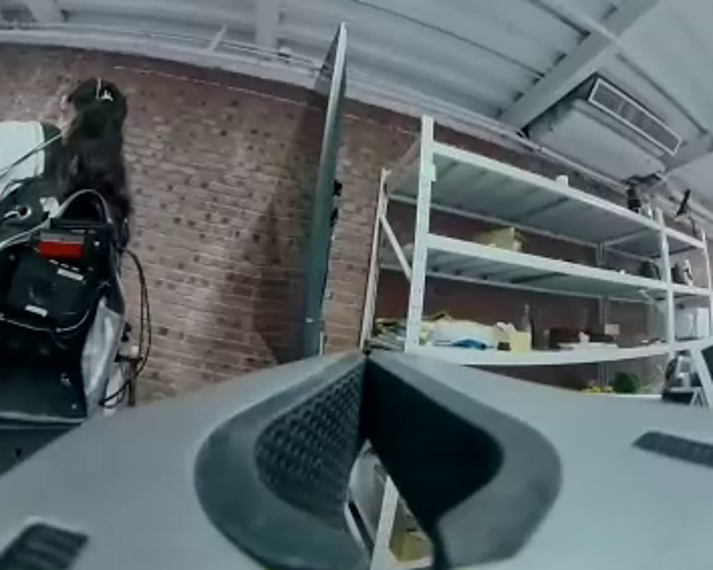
Q: Is pixel (133, 45) nearer to the camera than pixel (615, 162), or the other way round?
A: pixel (133, 45)
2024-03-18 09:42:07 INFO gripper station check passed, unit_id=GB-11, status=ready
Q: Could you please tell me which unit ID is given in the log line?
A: GB-11
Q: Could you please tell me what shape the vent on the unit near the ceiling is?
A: The vent is a long, narrow rectangle.
Q: What distance separates pixel (214, 353) from the camera, in feet?
A: 5.0 feet
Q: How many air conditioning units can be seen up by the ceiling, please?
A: There is one air conditioning unit by the ceiling.
Q: Say the depth of the brick wall at (208, 218). (Unit: feet)
A: 5.0 feet
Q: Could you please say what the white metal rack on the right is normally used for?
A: Storing things on shelves
Q: If I drew a straight line from pixel (615, 162) to the brick wall at (208, 218), how long would it be, in feet?
A: 10.3 feet
